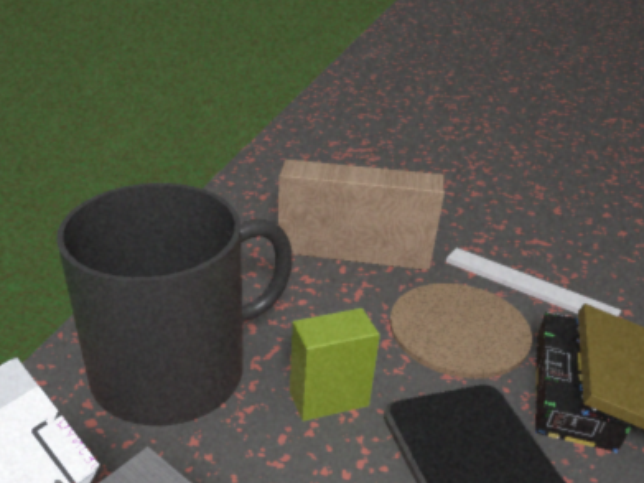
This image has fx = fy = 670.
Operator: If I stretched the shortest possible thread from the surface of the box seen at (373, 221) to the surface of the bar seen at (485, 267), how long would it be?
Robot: 0.5 inches
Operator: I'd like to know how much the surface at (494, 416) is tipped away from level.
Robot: 0 degrees
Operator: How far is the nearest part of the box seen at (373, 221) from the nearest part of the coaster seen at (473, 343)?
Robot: 0.8 inches
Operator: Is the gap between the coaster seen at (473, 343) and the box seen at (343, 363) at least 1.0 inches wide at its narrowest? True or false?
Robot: true
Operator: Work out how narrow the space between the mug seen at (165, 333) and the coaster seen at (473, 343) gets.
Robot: 2.9 inches
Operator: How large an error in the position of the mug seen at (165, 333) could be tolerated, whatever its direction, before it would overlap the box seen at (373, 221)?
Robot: 3.1 inches
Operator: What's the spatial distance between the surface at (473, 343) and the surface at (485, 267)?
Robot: 3.3 inches
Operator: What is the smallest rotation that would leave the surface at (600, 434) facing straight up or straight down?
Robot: 90 degrees
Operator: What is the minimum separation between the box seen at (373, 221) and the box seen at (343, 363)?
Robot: 4.7 inches
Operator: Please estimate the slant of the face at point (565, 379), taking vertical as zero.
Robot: 90 degrees
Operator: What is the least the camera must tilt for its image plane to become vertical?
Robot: 33 degrees
